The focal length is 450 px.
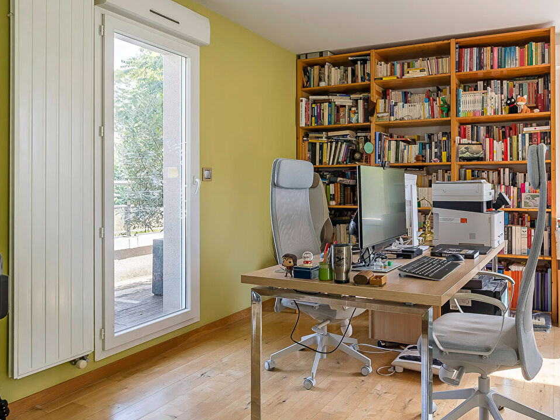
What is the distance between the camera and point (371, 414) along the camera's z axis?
2.31 metres

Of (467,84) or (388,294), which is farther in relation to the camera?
(467,84)

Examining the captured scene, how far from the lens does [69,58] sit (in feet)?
8.88

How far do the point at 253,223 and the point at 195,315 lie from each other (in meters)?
1.04

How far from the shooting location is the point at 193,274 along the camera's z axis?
3631mm

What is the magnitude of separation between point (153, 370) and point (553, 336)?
9.64 ft

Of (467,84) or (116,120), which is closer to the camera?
(116,120)

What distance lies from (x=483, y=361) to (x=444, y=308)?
6.66 ft

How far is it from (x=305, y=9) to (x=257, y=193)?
171cm

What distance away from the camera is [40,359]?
2647mm

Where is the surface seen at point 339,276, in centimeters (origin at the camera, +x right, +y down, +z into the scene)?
(25, 27, 188)

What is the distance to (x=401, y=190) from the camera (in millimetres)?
2608

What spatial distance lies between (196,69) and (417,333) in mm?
2576

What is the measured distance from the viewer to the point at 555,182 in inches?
146

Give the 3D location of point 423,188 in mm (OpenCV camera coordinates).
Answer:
(1433, -211, 4352)

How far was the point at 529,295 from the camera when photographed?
1717mm

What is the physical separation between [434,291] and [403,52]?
350cm

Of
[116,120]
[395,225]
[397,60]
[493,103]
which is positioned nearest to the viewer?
[395,225]

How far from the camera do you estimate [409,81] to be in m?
4.44

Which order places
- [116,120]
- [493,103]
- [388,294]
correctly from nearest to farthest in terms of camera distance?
[388,294]
[116,120]
[493,103]

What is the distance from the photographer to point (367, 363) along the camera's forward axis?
112 inches

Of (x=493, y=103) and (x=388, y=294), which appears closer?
(x=388, y=294)

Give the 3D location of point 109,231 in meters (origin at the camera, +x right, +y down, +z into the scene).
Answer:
(-1.03, 0.12, 3.03)
